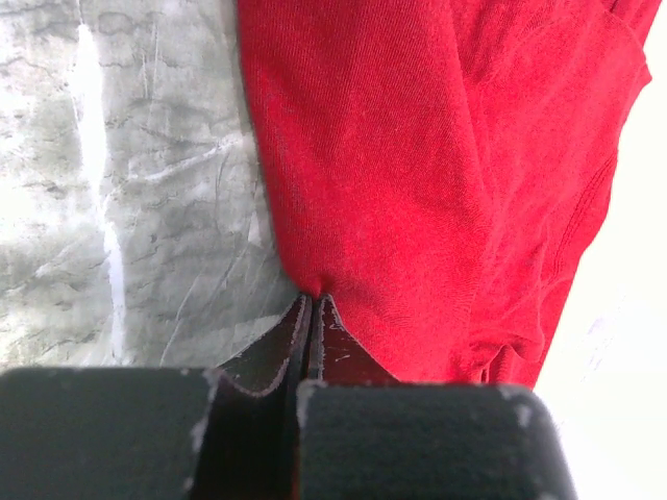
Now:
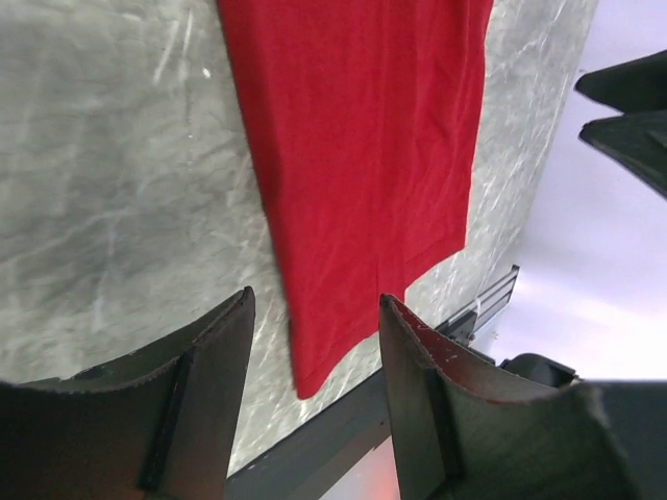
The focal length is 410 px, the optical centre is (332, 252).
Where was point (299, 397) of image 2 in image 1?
out of view
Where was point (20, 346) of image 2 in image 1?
out of view
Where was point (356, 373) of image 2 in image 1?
out of view
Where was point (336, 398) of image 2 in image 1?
out of view
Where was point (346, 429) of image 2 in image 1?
out of view
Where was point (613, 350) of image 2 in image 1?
out of view
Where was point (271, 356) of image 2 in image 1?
out of view
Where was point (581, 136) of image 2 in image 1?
out of view
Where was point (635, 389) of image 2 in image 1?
on the gripper
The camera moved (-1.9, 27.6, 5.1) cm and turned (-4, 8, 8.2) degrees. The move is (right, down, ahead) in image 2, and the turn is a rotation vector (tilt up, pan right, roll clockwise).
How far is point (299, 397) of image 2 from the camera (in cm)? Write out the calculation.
Same point in image 1: out of view, so can't triangulate
Depth by eye ≈ 29.3 cm
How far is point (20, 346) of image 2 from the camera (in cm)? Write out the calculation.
Same point in image 1: out of view, so can't triangulate
Depth by eye ≈ 14.8 cm
